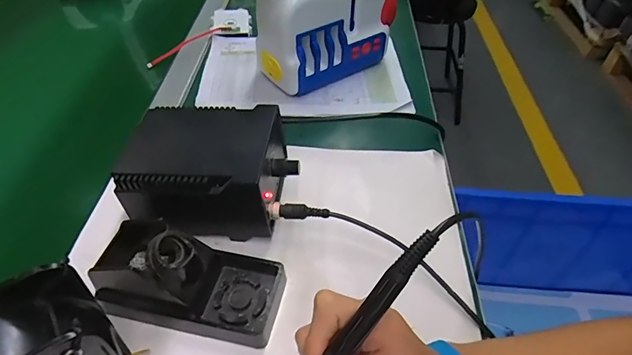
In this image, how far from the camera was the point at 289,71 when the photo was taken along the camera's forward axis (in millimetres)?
544

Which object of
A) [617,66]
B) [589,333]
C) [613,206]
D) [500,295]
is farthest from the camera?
[617,66]

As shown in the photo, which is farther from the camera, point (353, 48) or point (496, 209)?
point (496, 209)

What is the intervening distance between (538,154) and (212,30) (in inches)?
53.98

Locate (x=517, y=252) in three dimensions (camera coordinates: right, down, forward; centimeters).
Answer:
(38.6, 14.3, 78.2)

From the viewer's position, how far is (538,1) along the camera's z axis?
202.2 cm

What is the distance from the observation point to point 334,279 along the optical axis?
0.39 metres

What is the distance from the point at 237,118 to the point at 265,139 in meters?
0.06

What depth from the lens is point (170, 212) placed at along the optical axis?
39.5 cm

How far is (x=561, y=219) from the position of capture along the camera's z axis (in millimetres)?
684

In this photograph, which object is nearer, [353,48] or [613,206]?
[353,48]

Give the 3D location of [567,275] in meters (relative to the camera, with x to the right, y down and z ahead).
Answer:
(0.491, 0.190, 0.796)

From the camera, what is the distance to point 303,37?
524 mm

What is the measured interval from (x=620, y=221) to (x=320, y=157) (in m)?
0.51

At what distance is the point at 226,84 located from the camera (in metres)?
0.57

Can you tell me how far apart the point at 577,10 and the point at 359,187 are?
187.4 cm

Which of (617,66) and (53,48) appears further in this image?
(617,66)

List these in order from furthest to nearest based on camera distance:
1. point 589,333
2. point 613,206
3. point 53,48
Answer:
point 53,48 → point 613,206 → point 589,333

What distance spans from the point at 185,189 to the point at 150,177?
0.03 m

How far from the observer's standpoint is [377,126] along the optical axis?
1.687ft

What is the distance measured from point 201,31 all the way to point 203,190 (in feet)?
1.33

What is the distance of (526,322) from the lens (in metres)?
0.81

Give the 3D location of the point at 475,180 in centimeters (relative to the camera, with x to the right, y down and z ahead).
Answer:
(68.1, 1.3, 174.5)
